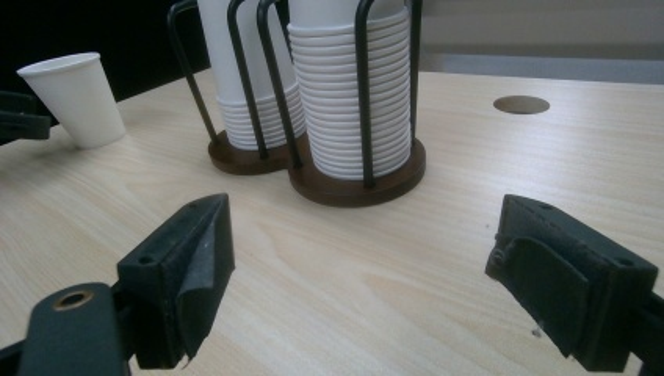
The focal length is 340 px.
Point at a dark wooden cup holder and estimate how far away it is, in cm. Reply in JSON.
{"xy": [356, 184], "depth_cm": 23.5}
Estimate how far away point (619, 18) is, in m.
1.20
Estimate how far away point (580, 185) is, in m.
0.22
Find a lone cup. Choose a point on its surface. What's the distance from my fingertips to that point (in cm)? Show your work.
Where the fingertips would meet: at (358, 207), depth: about 11.2 cm
Lone cup: at (74, 97), depth: about 35.0 cm
Forward = object depth - fingertip depth = 35.0 - 11.2 = 23.8 cm
Right of the fingertips: about -27.6 cm
Down from the fingertips: about -10.0 cm
Total distance = sqrt(forward^2 + right^2 + down^2) = sqrt(23.8^2 + (-27.6)^2 + (-10.0)^2) = 37.8 cm
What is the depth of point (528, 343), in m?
0.14
